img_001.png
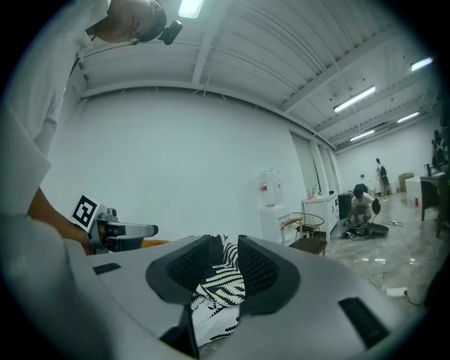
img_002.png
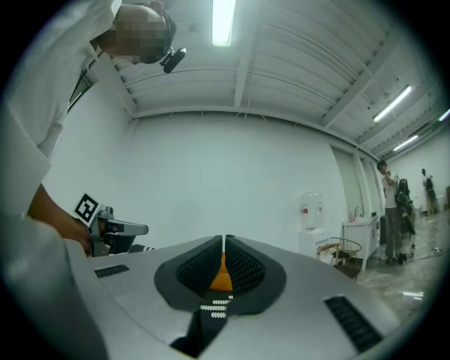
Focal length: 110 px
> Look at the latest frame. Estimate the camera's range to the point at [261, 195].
4.4 ft
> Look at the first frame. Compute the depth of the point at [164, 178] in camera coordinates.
3.4 ft
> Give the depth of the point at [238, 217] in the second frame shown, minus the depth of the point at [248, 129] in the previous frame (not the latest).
-1.5 ft
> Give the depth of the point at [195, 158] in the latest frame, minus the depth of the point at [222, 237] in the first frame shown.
1.2 ft
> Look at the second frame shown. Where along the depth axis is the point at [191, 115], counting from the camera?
5.6 ft
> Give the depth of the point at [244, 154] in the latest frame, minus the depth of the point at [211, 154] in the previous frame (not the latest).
0.7 ft
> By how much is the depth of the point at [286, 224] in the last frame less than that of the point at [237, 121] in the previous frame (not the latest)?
1.2 ft
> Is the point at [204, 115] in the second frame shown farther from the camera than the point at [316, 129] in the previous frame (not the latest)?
no
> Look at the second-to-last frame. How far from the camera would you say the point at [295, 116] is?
7.6 ft
